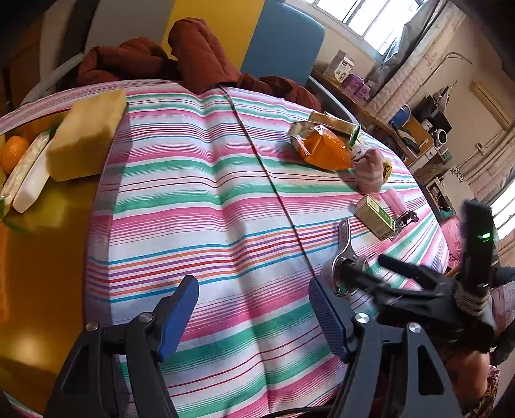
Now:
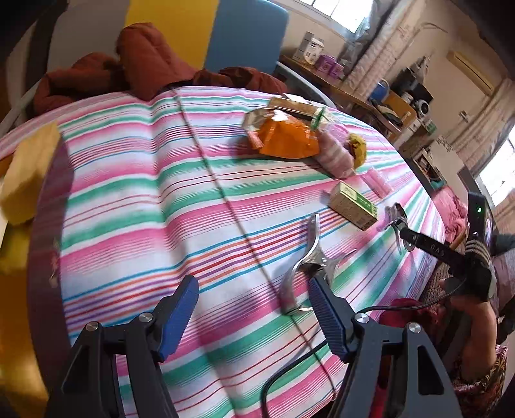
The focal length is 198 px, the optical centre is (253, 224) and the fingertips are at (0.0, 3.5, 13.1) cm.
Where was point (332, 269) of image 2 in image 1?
[361, 266]
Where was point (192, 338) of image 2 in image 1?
[242, 310]
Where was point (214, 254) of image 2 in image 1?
[268, 238]
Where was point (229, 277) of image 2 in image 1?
[280, 258]
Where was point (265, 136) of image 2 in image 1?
[311, 146]
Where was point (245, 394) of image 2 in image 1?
[280, 368]
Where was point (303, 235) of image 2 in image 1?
[335, 235]
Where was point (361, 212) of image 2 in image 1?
[382, 223]
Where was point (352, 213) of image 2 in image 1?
[374, 223]
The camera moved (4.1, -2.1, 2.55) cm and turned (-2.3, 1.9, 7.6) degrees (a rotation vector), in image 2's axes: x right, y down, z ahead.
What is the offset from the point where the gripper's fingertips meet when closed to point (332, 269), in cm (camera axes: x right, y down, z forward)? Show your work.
In image 1: (361, 266)
Lens distortion: large, but it has little effect on this depth
With the camera's turn undone = (361, 266) rotated by (2.3, -1.9, -7.6) degrees = (356, 243)
Parallax in y = 243 − 269 = -26 px
Pixels from centre = 243 − 224 = 19 px
Depth = (focal length × move down − pixels from centre × move ahead) / parallax = (198 × (-2.1) − 19 × 2.55) / (-26) = (-415.8 − 48.45) / (-26) = -464.25 / (-26) = 17.9 cm
Right of the camera ≈ 7.6 cm
Down from the camera ≈ 4.4 cm
Offset = (right, down, depth) − fingertips = (7.6, 4.4, 17.9) − (0.0, 3.5, 13.1) = (7.6, 0.9, 4.8) cm
Between the fingers? no
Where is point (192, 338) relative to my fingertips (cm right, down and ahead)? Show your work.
In image 1: (242, 310)
Lens distortion: too large to triangulate
Depth by eye ≈ 12.7 cm
Right of the camera ≈ -4.6 cm
Down from the camera ≈ 8.6 cm
Offset = (right, down, depth) − fingertips = (-4.6, 8.6, 12.7) − (0.0, 3.5, 13.1) = (-4.6, 5.1, -0.4) cm
Between the fingers? no
